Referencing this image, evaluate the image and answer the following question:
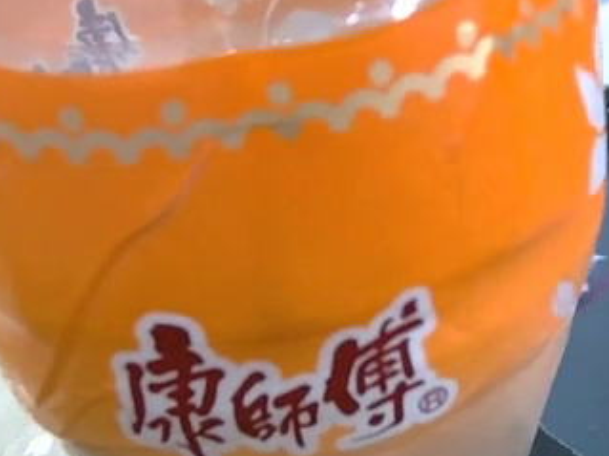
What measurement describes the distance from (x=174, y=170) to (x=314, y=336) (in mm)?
14

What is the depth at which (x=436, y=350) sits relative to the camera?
5.3cm

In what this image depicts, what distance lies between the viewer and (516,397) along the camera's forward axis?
0.198 ft

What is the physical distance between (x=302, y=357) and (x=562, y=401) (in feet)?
1.586

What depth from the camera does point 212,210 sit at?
1.88 inches

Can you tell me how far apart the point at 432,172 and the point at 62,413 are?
3.3cm

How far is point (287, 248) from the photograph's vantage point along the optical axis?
0.048m

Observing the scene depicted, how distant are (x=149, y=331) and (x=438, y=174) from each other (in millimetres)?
22

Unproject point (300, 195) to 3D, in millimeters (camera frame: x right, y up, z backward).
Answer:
(0, 2, -47)

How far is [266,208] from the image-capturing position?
4.8cm

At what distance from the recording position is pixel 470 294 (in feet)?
0.170

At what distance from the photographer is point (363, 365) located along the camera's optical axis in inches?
2.06

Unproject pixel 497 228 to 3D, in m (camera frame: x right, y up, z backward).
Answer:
(0.013, 0.000, -0.050)

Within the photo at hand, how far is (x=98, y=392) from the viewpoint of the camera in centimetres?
5.5

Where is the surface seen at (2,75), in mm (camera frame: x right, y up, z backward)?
(-19, 9, -50)

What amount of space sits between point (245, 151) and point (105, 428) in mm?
25

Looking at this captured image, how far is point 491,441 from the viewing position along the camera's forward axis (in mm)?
62
